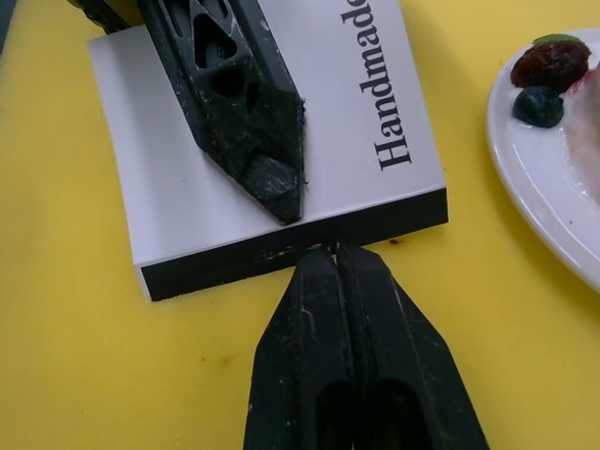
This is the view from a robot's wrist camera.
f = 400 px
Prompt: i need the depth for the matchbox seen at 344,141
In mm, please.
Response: 101

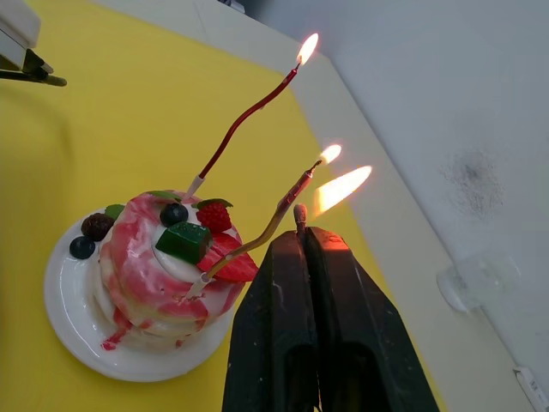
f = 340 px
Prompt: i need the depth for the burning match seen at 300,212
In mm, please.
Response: 116

